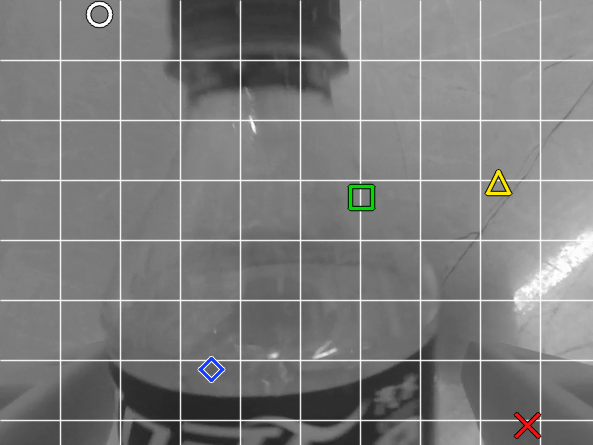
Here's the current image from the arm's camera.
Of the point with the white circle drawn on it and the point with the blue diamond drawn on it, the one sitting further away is the point with the white circle drawn on it.
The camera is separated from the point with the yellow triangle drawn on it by 9.2 centimeters.
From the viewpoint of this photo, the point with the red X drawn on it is 7.0 centimeters away.
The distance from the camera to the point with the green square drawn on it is 9.6 centimeters.
